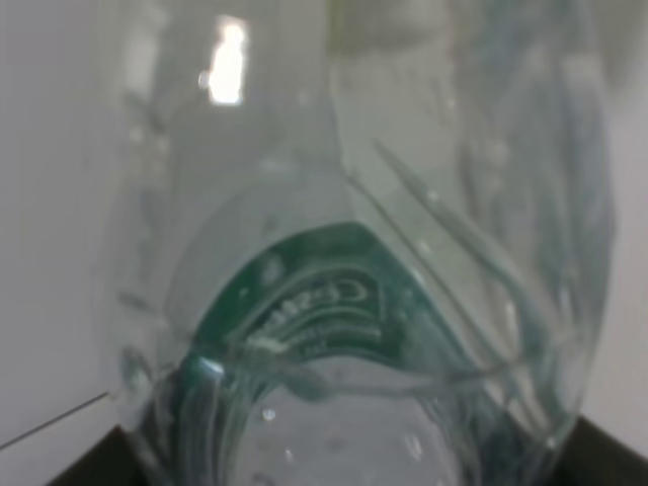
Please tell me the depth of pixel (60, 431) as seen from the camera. 32.8cm
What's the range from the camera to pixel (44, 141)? 28.1cm
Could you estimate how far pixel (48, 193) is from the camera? 28.8cm
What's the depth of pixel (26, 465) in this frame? 32.6cm
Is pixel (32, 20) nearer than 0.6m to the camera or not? yes
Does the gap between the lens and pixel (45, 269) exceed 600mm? no
